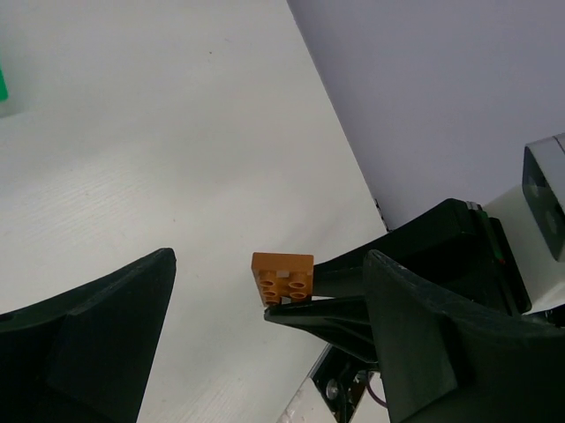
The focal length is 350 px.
farther object (the spot at pixel (x=81, y=322) | the lego near (x=282, y=277)):
lego near (x=282, y=277)
farther object (the spot at pixel (x=179, y=226) | the spot at pixel (x=235, y=113)):
spot at pixel (x=235, y=113)
farther object (the spot at pixel (x=485, y=202) | the spot at pixel (x=244, y=91)):
spot at pixel (x=485, y=202)
farther object (the spot at pixel (x=443, y=114) | the spot at pixel (x=428, y=357)):
spot at pixel (x=443, y=114)
